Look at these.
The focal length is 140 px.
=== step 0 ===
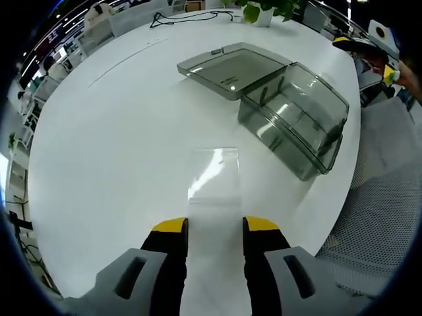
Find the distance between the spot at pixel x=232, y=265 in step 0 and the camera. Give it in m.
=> 0.105 meters.
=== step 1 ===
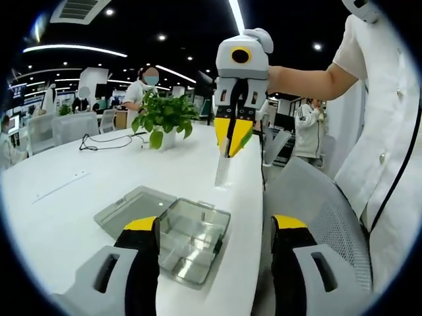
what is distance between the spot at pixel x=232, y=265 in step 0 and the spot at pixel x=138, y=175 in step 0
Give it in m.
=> 0.139 meters.
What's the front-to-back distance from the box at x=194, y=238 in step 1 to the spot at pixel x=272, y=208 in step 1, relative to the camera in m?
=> 0.092 meters.
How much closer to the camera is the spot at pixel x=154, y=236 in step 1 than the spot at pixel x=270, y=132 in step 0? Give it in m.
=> 0.051 meters.
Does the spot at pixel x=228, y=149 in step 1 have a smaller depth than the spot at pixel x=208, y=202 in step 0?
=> No.
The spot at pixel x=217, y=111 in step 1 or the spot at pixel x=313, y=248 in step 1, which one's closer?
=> The spot at pixel x=313, y=248 in step 1.
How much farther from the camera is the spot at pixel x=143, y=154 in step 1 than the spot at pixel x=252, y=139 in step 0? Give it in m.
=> 0.435 meters.
